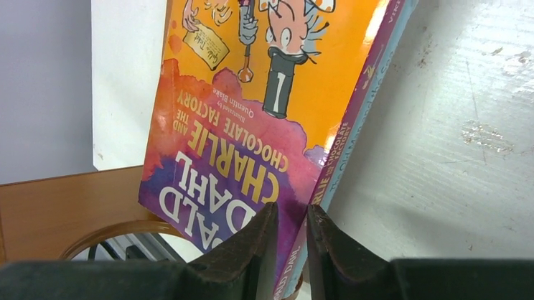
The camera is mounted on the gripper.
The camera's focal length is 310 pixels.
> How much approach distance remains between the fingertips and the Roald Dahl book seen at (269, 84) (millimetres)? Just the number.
48
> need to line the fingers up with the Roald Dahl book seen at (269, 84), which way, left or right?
left
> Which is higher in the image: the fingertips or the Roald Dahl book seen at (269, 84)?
the Roald Dahl book seen at (269, 84)
